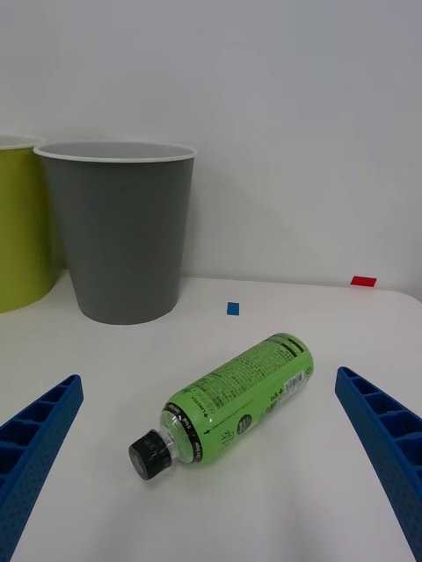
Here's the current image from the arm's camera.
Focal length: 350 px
<question>Does the bottle surpass 4.6 inches in width? Answer yes or no.</question>
<answer>No</answer>
<question>The bottle length in inches?</question>
<answer>8.0 inches</answer>
